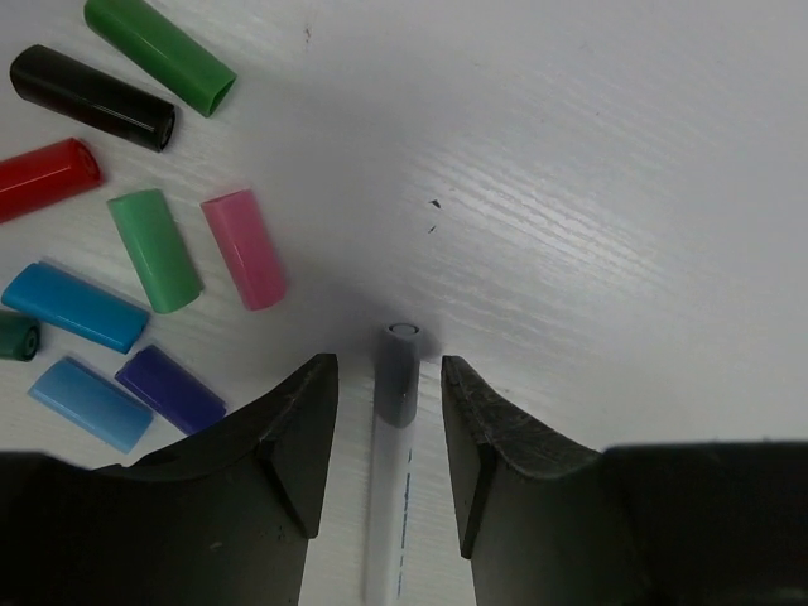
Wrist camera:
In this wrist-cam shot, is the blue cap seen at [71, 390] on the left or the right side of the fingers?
Left

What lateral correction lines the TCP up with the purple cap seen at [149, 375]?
Left by 66 millimeters

